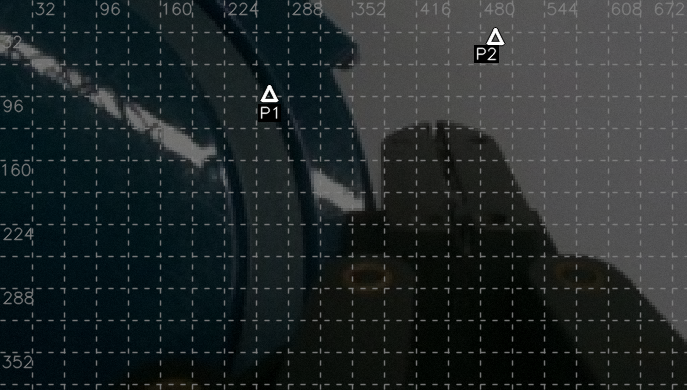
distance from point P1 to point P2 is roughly 8.6 cm
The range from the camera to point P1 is 13.2 cm.
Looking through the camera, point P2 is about 18.6 cm away.
